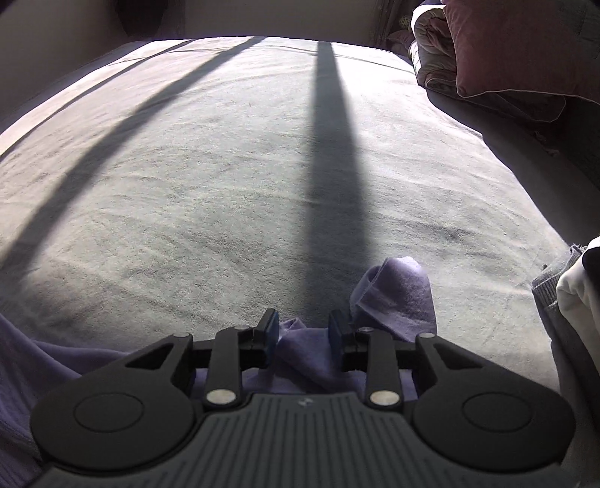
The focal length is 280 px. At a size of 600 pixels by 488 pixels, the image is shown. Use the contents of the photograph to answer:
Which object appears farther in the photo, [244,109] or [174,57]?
[174,57]

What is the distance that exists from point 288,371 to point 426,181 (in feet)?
0.80

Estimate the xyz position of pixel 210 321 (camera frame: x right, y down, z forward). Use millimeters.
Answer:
(-55, 43, 157)

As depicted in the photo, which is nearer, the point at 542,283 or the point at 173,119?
the point at 542,283

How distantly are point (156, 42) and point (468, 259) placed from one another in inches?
65.12

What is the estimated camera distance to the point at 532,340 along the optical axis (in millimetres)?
161

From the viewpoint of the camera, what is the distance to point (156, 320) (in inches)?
6.01

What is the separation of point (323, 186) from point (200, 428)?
0.23m

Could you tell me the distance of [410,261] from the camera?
152 millimetres

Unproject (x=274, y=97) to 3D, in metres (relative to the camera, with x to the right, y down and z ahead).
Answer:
(-0.047, -0.248, 0.406)

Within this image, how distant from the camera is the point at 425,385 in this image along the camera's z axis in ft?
0.23

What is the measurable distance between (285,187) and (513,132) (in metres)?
0.60

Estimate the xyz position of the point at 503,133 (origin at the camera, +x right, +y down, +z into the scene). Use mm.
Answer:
(429, -248, 446)

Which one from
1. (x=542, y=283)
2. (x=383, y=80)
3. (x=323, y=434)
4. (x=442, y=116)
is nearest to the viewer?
(x=323, y=434)

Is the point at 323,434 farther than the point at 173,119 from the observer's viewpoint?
No

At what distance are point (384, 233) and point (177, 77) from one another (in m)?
0.58

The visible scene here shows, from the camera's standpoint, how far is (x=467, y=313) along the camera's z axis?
0.17 meters

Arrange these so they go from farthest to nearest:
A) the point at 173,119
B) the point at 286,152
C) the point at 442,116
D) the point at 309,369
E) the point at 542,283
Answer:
1. the point at 442,116
2. the point at 173,119
3. the point at 286,152
4. the point at 542,283
5. the point at 309,369

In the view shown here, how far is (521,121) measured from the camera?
532 mm

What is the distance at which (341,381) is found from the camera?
0.12m

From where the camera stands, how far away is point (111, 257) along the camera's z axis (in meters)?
0.18

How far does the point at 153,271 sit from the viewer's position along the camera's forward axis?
176 millimetres

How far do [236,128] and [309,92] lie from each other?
0.20m
